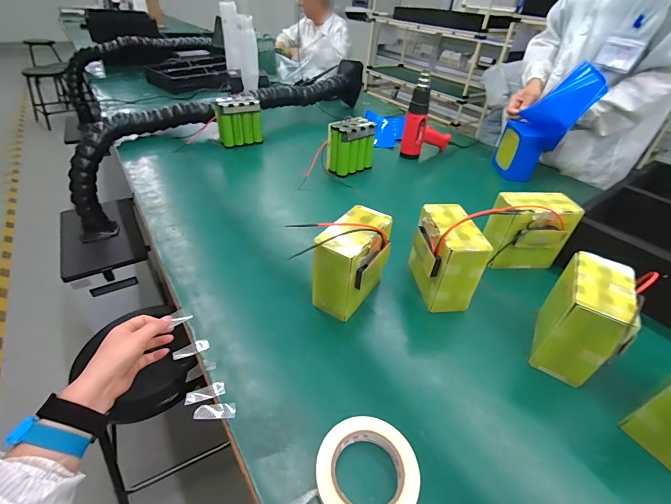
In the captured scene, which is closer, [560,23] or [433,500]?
[433,500]

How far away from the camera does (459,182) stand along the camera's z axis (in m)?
1.062

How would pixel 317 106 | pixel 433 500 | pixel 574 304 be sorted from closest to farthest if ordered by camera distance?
pixel 433 500
pixel 574 304
pixel 317 106

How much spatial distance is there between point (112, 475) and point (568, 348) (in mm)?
1070

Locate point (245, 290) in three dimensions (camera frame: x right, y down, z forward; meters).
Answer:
(-0.178, 0.075, 0.650)

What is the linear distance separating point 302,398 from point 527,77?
1211 mm

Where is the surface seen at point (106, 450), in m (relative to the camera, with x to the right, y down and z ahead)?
(-0.583, 0.504, 0.839)

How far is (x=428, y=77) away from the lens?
1001mm

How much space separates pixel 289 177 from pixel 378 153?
32.8 cm

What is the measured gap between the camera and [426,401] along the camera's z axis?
47.1 cm

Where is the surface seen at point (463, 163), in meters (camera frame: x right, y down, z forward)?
(0.455, -0.315, 1.170)

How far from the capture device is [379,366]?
0.518 metres

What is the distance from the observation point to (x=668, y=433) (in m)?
0.401

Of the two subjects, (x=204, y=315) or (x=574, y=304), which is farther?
(x=204, y=315)

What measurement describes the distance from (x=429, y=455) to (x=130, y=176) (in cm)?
96.7

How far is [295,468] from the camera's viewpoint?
0.394m

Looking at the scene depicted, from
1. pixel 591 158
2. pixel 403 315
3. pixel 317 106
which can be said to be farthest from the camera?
pixel 317 106

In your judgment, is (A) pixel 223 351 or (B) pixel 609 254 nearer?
(A) pixel 223 351

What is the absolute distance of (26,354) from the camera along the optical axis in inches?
48.13

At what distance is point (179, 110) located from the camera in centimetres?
116.3

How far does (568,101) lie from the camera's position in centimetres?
89.5

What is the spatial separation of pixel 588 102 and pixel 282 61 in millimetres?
1450

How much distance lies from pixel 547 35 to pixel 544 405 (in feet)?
3.979
